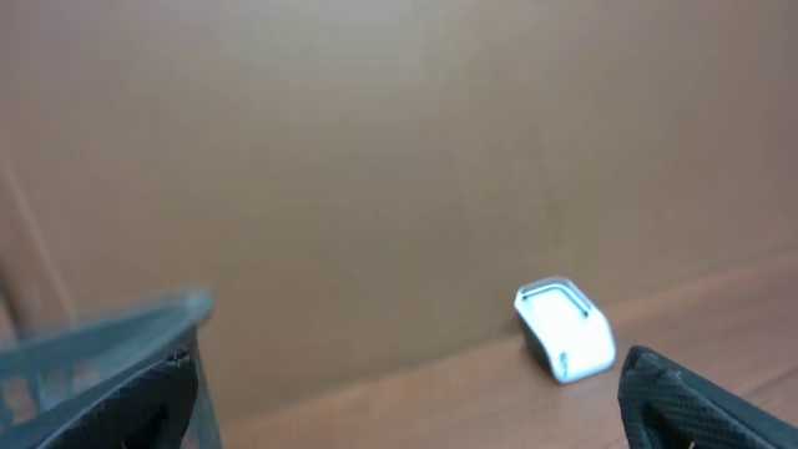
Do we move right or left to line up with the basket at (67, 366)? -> left
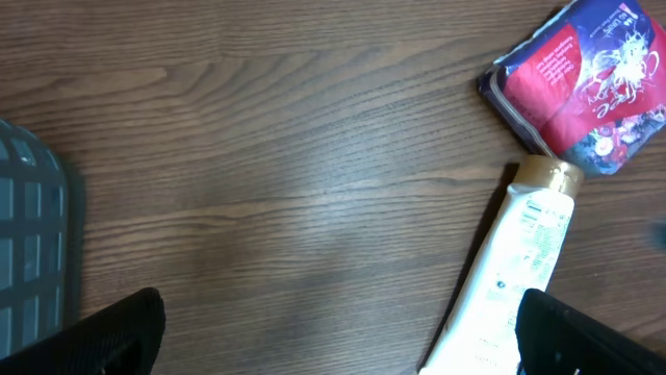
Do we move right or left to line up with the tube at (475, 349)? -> right
